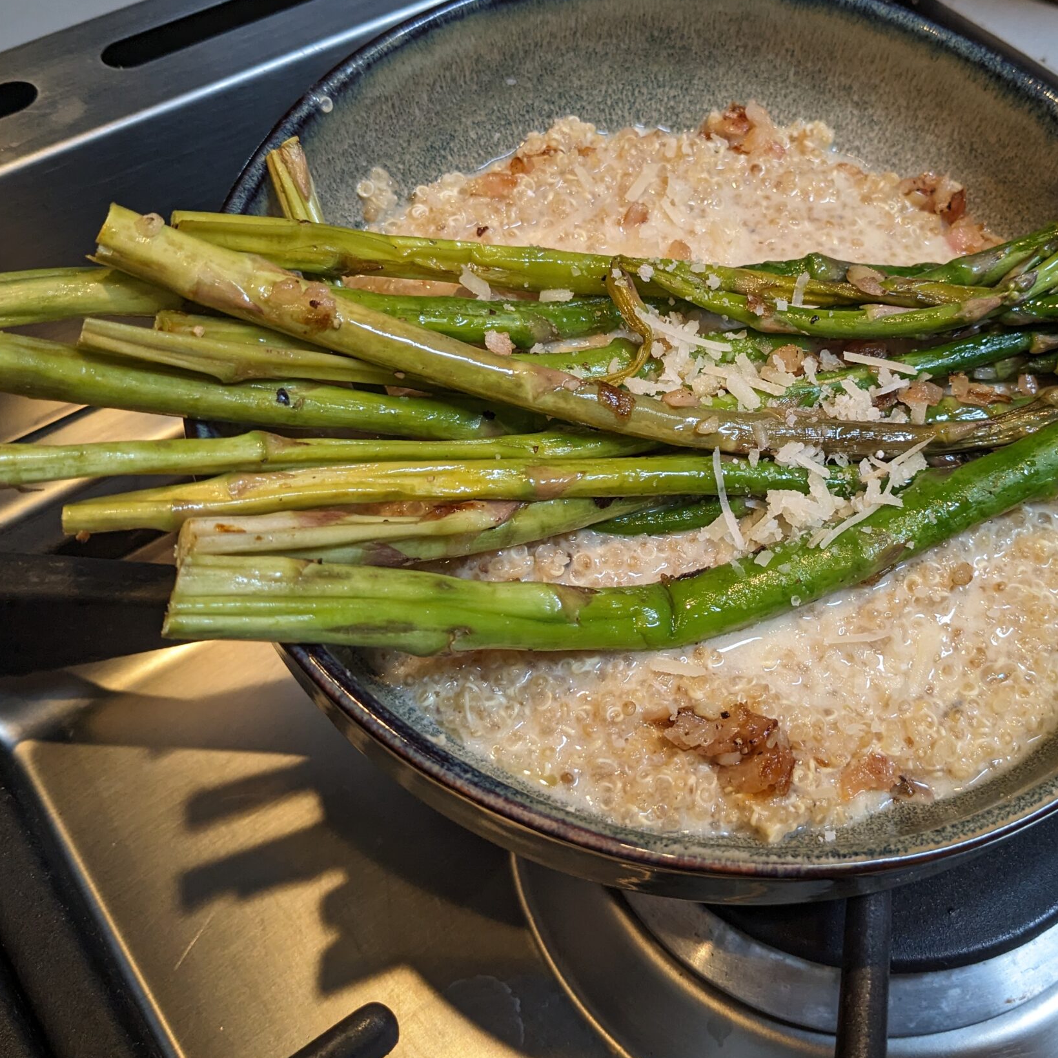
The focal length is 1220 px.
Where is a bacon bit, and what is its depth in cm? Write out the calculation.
Location: (735, 748)
Opposite edges: (649, 718), (793, 774)
Span in pixels = sqrt((793 - 649)^2 + (774 - 718)^2) = 155 px
Actual span ≈ 2.3 cm
Depth = focal length * actual span / span in pixels = 1220 * 2.3 / 155 = 18.1 cm
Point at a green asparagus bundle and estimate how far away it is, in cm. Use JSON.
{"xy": [611, 416], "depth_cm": 19.0}
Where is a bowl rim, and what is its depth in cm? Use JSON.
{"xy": [621, 837], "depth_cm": 15.4}
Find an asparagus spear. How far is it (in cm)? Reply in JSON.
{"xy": [718, 586], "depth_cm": 19.0}
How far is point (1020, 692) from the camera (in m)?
0.20
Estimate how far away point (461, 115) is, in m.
0.26
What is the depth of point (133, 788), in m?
0.22
